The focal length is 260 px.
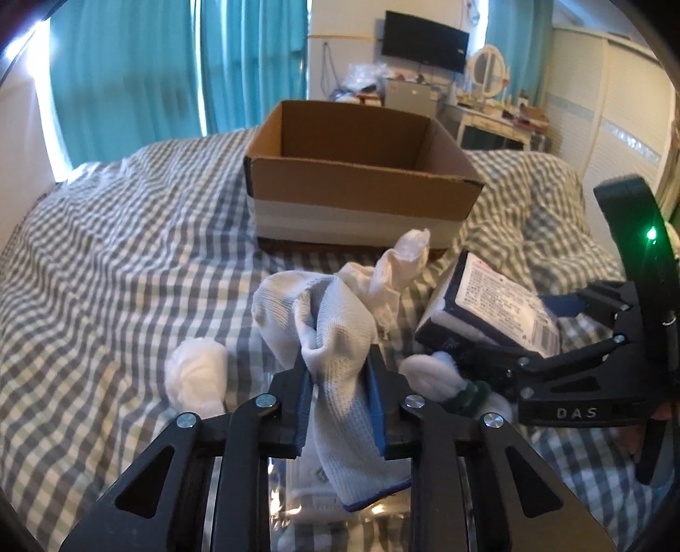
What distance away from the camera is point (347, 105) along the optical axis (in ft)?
0.953

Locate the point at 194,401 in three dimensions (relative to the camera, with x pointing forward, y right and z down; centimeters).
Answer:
(12.2, -8.0, 6.5)

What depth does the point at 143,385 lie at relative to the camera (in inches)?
6.32

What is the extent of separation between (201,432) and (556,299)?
9.48 inches

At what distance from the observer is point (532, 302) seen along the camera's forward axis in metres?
0.162

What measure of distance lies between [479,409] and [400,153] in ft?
1.146

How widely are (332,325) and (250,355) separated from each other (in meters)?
0.094

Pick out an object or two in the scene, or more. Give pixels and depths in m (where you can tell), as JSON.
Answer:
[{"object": "white rolled sock", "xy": [198, 374], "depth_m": 0.133}, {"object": "clear plastic wrapper", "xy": [306, 501]}, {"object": "open brown cardboard box", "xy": [361, 187], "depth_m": 0.202}, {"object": "white knit sock", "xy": [336, 340], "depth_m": 0.103}, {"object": "green band", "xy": [468, 393]}]

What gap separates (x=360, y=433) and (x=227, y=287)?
167 mm

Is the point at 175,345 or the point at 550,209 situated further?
the point at 550,209

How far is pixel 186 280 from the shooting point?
21.0 cm

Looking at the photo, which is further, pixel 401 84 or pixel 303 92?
pixel 303 92

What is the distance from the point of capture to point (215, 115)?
1.689 m

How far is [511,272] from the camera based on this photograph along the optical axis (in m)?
0.250

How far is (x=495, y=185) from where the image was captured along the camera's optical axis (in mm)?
341

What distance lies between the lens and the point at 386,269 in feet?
0.596

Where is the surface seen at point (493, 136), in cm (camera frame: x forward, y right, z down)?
(177.2, 141.0, -135.3)
